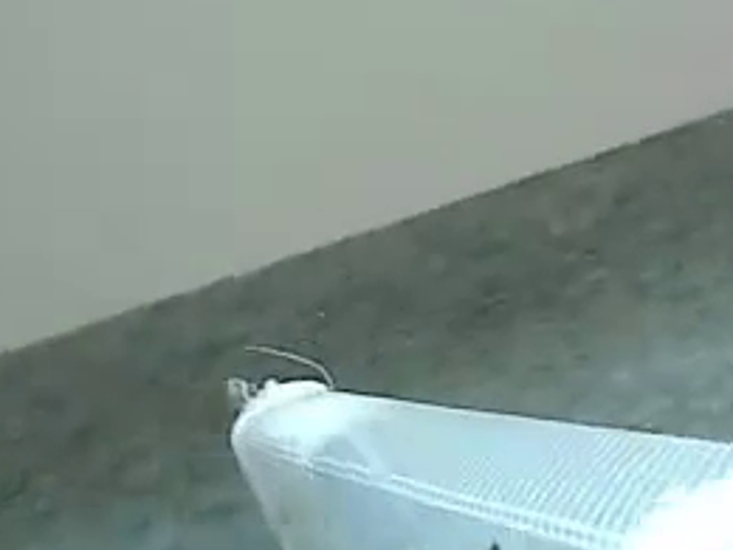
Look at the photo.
pixel (x=7, y=232) distance from viewpoint: 466mm
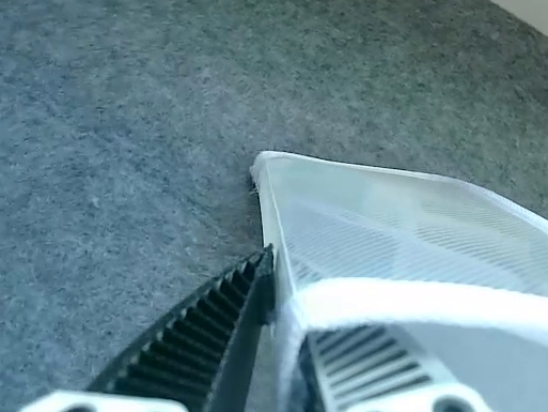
pixel (x=233, y=42) distance from viewpoint: 361mm
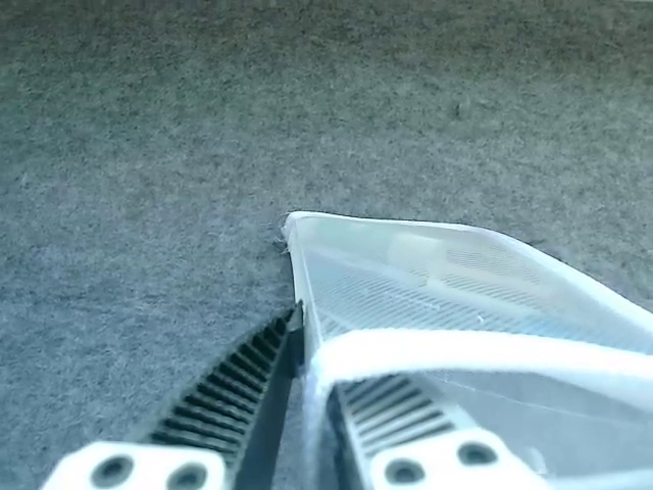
pixel (x=599, y=113) distance from viewpoint: 368mm
